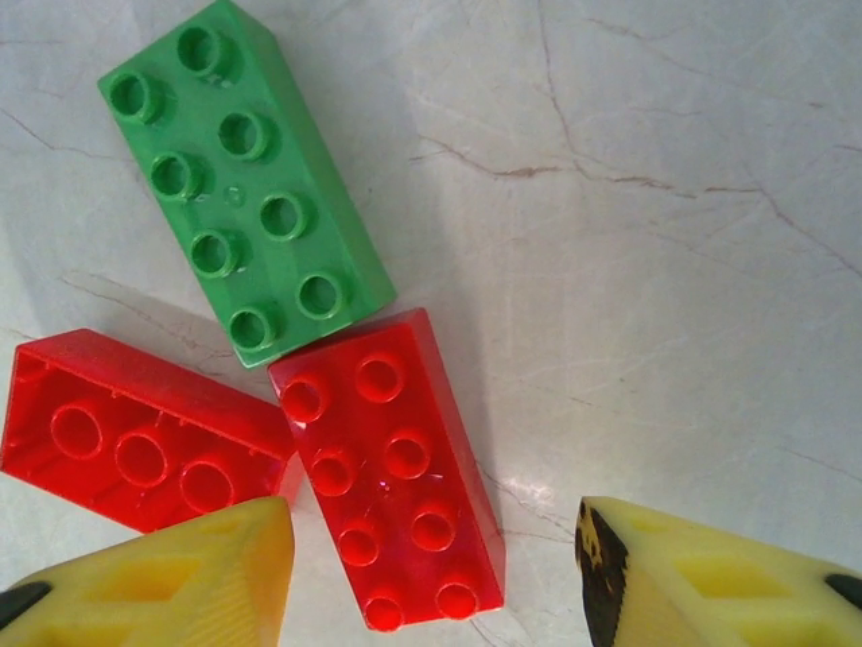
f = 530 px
Operator: What advance is still needed to bring the fingertips level with the green brick at pixel (244, 183) in cm?
Robot: approximately 3.2 cm
Operator: Check the distance from my fingertips to the overturned red brick at pixel (140, 430). Report lengths in cm.
Robot: approximately 6.6 cm
Operator: Would you need to slide right to line up with the green brick at pixel (244, 183)? Reply YES or NO.
Robot: NO
Operator: To aim the TCP right at the green brick at pixel (244, 183), is that up or down in the image?
Robot: up
